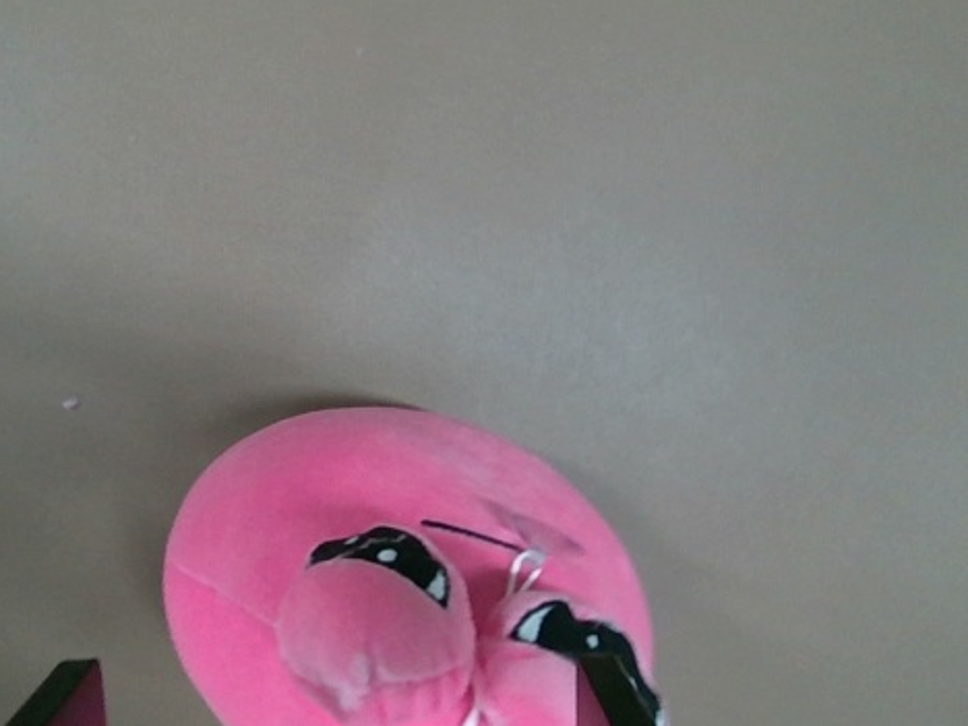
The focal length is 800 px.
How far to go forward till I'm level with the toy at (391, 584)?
approx. 2.8 centimetres
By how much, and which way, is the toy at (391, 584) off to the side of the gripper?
1.1 centimetres right
